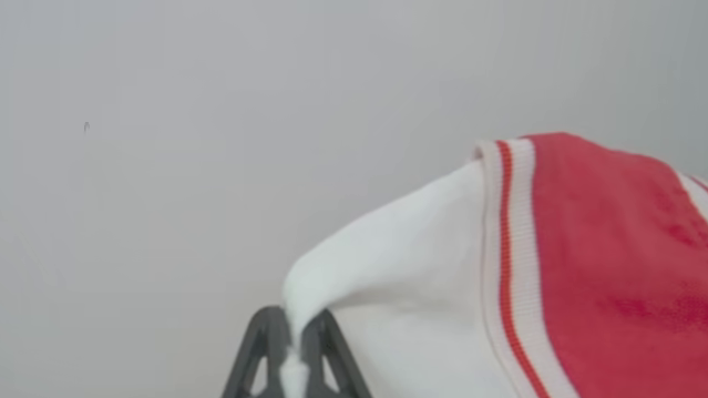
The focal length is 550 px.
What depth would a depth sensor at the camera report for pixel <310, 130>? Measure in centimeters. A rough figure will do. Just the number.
45

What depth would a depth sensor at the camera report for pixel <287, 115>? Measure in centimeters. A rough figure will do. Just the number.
44

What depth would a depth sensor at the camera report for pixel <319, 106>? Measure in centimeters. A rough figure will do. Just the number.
44

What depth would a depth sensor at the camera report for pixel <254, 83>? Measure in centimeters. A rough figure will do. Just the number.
42

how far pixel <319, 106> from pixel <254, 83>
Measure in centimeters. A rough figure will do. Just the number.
6

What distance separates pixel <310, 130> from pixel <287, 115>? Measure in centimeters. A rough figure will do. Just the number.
2

